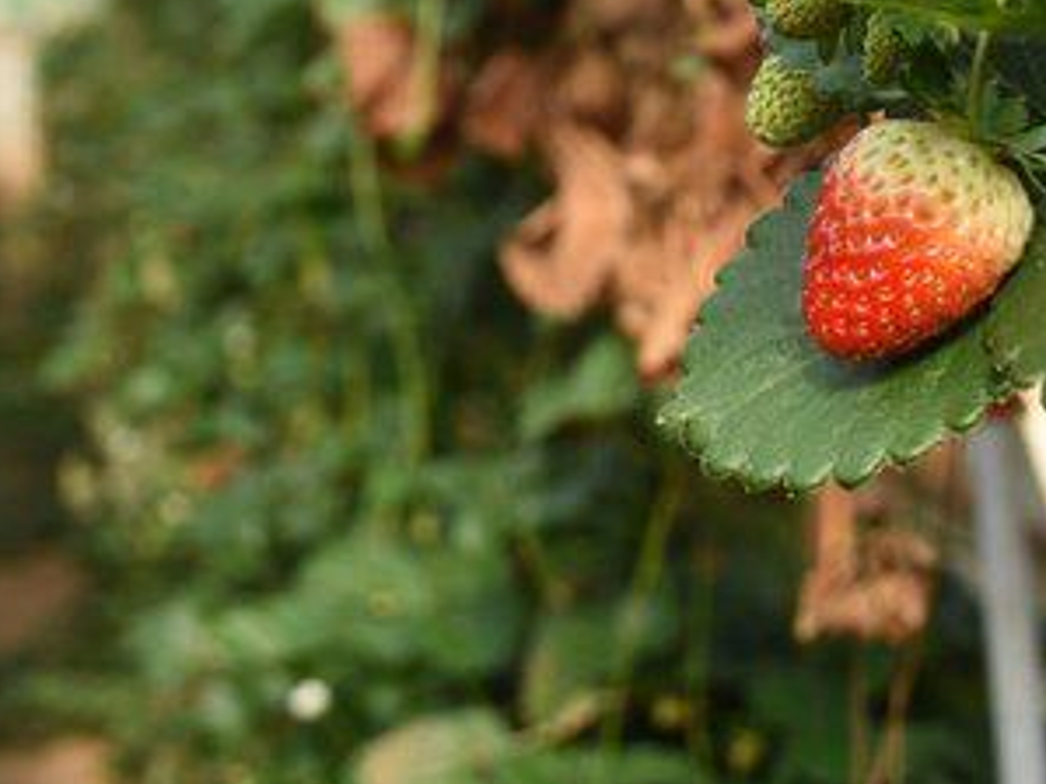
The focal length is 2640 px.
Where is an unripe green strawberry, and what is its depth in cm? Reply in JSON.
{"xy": [907, 239], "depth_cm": 37.2}
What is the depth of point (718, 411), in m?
0.40
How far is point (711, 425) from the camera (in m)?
0.39
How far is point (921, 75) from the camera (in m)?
0.40
